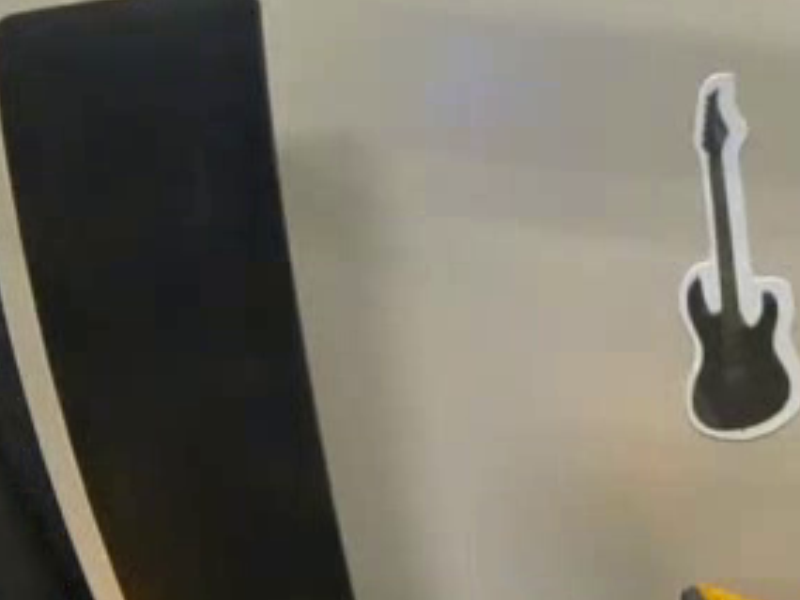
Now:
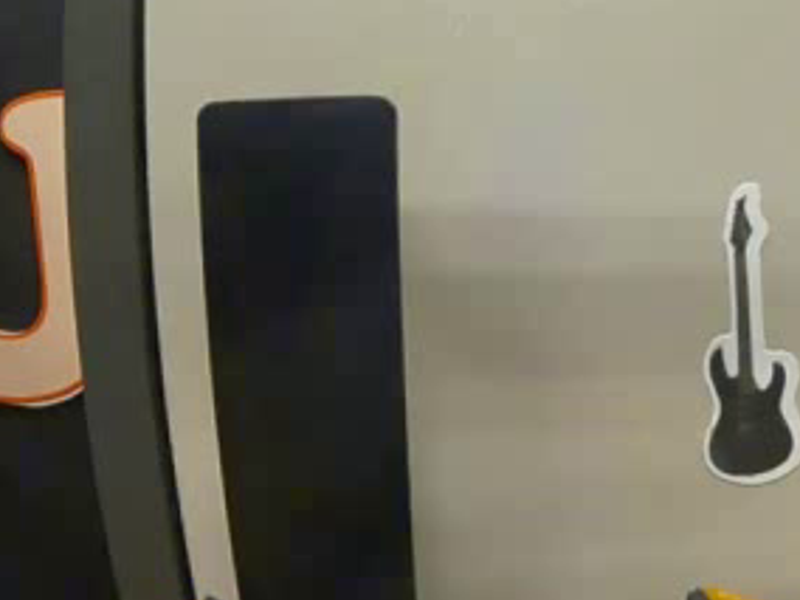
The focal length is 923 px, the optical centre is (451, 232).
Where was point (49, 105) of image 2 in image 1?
hidden
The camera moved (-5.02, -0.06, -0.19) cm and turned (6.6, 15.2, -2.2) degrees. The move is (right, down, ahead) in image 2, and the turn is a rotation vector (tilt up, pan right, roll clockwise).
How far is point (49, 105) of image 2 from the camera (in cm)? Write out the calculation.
In image 1: hidden, so can't triangulate
Estimated depth: about 67.9 cm
